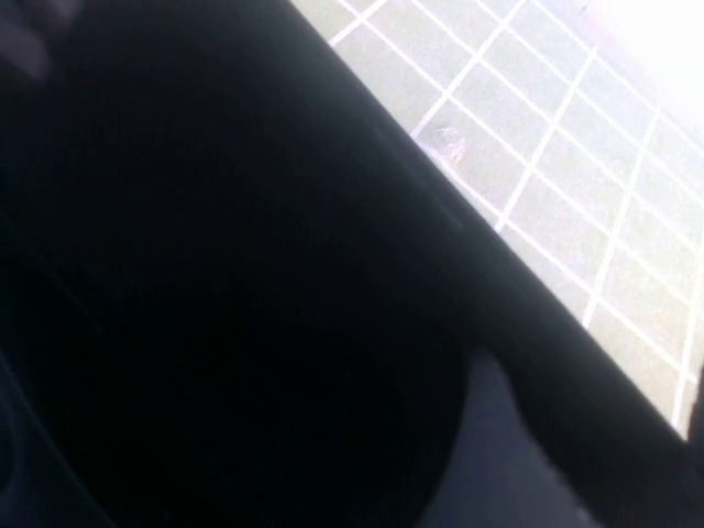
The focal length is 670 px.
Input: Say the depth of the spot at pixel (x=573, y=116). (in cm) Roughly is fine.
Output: around 34 centimeters
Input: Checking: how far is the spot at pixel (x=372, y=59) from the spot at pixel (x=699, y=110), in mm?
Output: around 241 millimeters
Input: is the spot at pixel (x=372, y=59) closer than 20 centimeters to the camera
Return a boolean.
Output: false
